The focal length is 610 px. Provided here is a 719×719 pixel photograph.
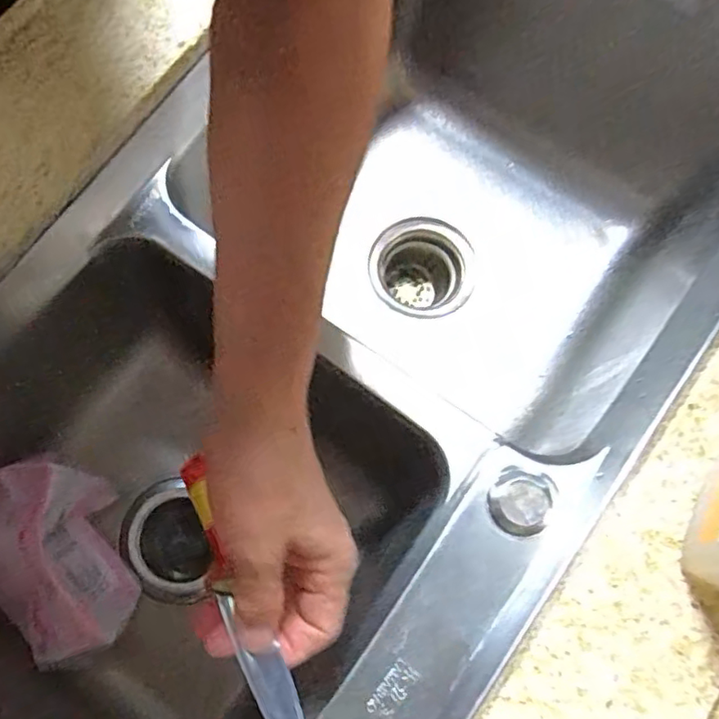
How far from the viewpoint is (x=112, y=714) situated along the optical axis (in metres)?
0.398

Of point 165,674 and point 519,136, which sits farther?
point 519,136

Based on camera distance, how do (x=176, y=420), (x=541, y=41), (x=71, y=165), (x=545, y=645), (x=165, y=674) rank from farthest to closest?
(x=541, y=41) → (x=176, y=420) → (x=165, y=674) → (x=71, y=165) → (x=545, y=645)

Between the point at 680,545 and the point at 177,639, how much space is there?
362mm

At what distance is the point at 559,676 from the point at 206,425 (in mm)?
332

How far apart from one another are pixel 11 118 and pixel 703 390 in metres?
0.453

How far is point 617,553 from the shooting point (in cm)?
34.7

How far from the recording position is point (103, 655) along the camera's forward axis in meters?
0.424

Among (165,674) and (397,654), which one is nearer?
(397,654)

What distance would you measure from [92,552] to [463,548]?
0.291 m

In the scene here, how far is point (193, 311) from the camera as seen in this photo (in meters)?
0.519

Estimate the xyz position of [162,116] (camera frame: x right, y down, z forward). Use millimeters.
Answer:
(-147, -168, 446)

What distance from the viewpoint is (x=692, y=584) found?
1.146 ft

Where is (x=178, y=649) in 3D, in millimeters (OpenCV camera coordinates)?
(-151, 241, 449)

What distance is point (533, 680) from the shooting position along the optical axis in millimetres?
317

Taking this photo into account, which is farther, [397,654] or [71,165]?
[71,165]

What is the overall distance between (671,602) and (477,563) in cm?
10.0

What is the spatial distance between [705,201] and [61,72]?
51.1cm

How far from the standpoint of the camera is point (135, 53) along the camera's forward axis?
1.373 ft

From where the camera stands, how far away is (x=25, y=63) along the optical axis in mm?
402

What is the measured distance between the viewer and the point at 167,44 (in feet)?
1.397

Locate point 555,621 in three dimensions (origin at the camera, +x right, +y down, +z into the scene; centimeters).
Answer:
(10.2, 14.5, 33.0)

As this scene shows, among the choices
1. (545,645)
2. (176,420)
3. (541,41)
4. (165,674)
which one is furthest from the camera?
(541,41)
